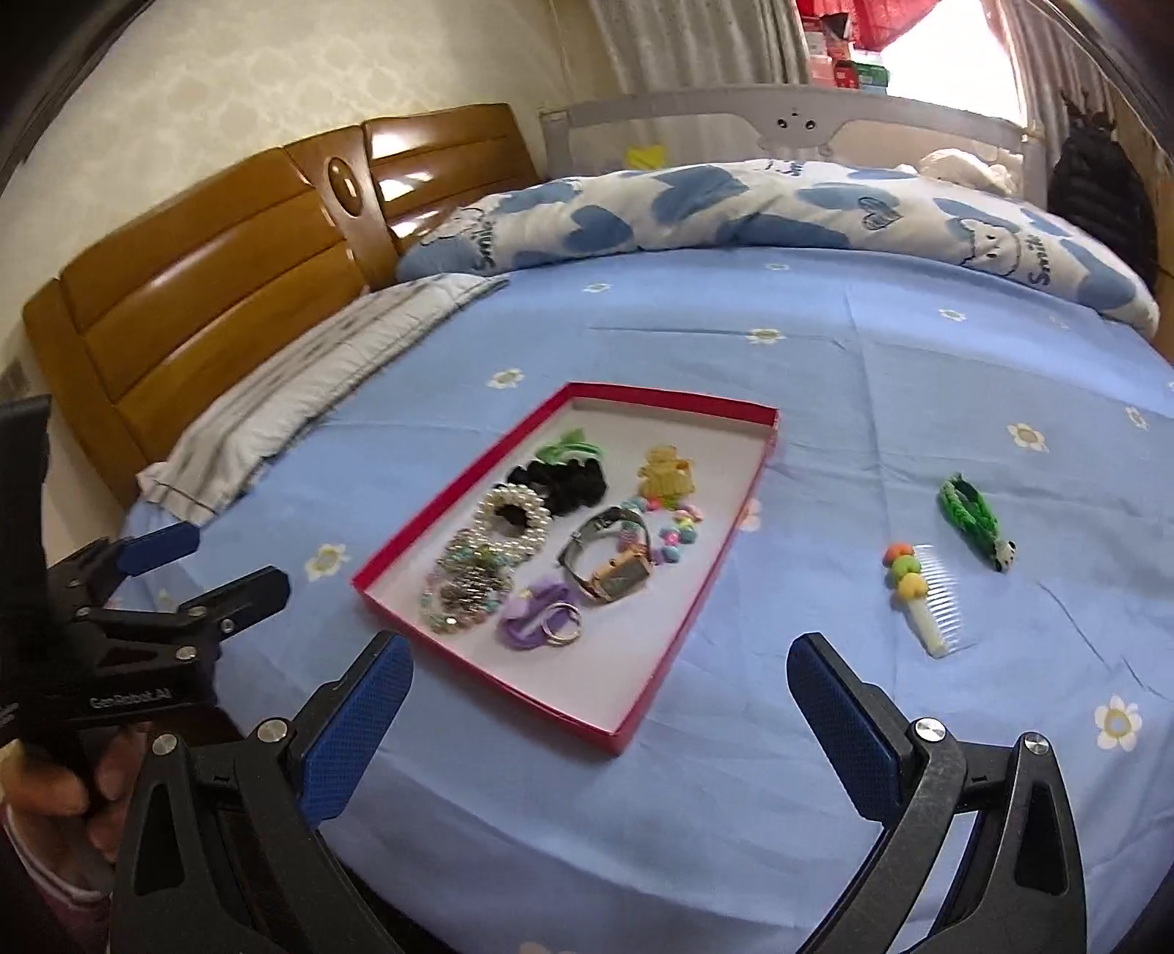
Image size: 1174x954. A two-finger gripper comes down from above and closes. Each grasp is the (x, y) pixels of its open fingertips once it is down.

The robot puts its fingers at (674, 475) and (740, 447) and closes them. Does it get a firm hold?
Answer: No

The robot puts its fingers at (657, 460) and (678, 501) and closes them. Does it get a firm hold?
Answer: Yes

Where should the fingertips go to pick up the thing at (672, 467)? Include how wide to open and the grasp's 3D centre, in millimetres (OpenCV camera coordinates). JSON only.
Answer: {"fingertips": [[626, 498], [701, 469]], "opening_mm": 63, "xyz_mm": [49, -15, 327]}

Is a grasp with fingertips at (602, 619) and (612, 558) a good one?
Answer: Yes

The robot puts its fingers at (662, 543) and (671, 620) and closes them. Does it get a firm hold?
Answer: No

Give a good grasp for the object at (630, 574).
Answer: [[612, 552], [624, 625]]

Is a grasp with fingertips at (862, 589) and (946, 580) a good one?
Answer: Yes

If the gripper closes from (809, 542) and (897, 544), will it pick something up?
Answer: No

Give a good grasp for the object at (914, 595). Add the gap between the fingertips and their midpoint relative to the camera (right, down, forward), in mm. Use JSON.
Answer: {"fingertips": [[883, 600], [938, 591]], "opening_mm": 42, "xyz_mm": [187, 54, 217]}

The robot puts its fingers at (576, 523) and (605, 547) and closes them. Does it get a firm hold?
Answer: Yes

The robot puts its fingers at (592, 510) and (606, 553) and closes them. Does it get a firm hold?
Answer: Yes

